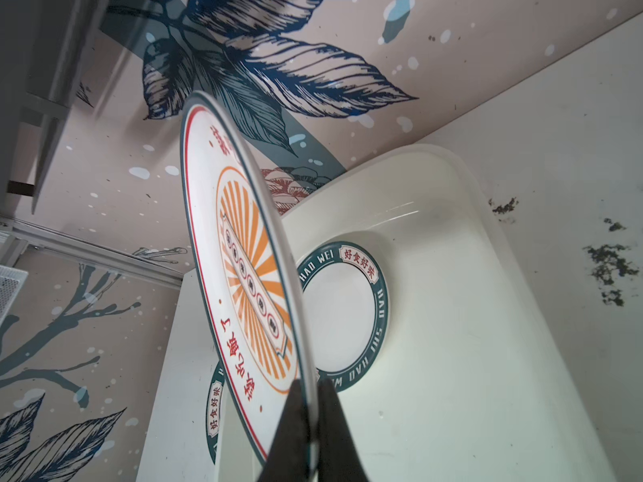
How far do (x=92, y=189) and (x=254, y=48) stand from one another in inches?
16.81

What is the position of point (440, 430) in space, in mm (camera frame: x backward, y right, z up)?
(-253, 108, -161)

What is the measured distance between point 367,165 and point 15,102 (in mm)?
293

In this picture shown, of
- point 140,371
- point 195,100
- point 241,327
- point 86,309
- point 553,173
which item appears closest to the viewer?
point 195,100

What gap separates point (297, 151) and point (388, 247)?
0.206 metres

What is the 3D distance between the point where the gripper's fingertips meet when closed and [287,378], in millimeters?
34

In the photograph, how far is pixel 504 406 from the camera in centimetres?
22.9

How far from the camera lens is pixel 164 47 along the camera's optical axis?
30.9cm

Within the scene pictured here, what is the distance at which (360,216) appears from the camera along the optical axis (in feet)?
1.206

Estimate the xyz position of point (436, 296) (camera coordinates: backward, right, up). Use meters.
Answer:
(-0.294, 0.122, -0.055)

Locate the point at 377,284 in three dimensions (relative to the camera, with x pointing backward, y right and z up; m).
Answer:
(-0.321, 0.066, -0.047)

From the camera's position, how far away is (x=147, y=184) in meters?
0.496

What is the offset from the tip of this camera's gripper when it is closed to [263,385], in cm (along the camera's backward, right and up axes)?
(-6.4, -3.1, -3.0)

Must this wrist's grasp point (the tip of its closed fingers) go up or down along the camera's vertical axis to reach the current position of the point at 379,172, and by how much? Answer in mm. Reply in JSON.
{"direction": "up", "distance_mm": 122}

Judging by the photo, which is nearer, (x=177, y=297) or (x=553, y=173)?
(x=553, y=173)

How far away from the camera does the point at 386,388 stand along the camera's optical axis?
296mm

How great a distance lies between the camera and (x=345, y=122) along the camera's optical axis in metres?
0.392

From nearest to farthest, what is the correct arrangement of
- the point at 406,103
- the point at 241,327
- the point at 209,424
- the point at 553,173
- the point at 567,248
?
the point at 241,327, the point at 567,248, the point at 553,173, the point at 406,103, the point at 209,424

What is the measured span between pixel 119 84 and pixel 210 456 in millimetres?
540

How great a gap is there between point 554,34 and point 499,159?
0.443 ft

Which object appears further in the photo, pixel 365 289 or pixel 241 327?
pixel 365 289

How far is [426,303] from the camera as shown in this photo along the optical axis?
29.8 cm

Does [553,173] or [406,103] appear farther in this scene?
[406,103]

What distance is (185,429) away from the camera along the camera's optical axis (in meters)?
0.516

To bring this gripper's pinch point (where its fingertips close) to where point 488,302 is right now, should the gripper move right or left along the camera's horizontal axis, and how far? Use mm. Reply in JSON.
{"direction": "right", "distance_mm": 157}

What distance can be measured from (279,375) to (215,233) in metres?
0.103

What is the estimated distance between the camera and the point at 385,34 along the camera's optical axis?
0.302 metres
